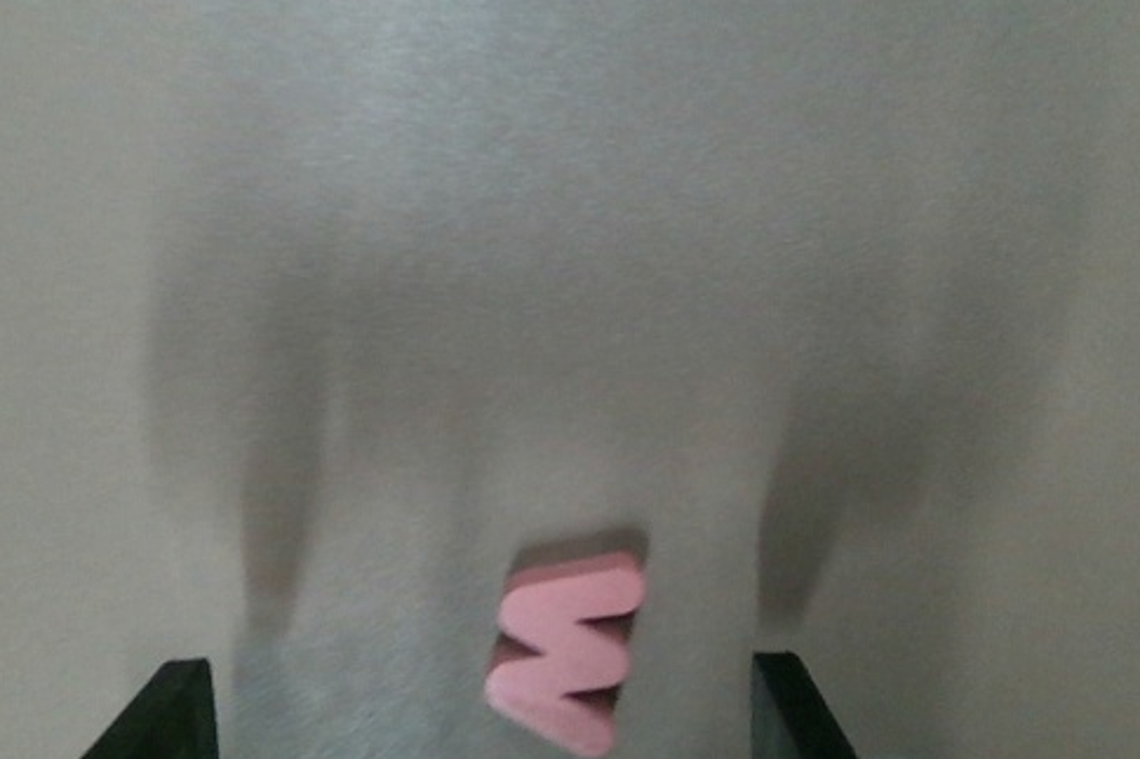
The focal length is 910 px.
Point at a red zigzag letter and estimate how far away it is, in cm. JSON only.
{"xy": [532, 687], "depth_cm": 16.0}
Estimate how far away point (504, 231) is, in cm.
15.7
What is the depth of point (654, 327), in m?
0.159
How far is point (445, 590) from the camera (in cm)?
16.6
